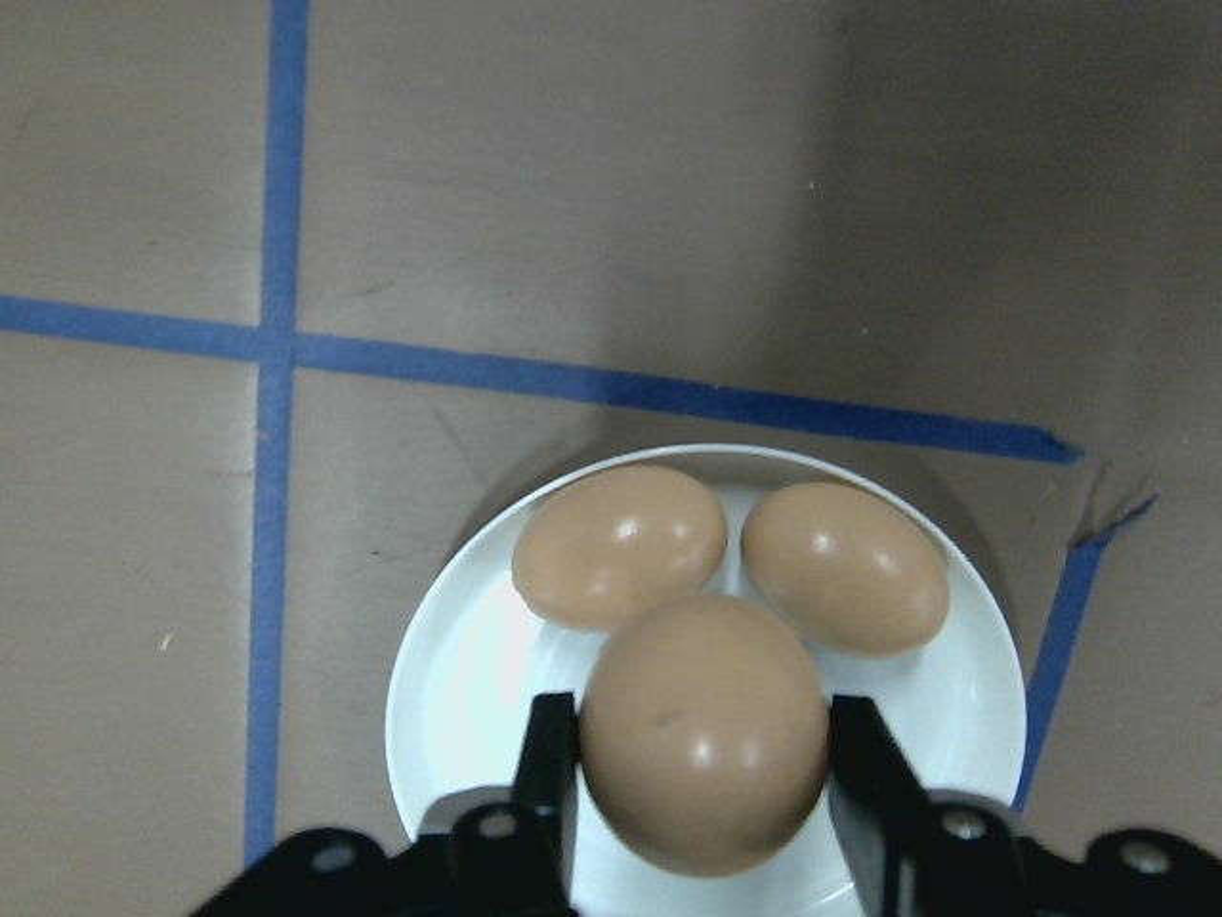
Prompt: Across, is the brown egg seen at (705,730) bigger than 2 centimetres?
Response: yes

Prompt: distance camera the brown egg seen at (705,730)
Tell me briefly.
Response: The camera is 12.4 centimetres from the brown egg seen at (705,730).

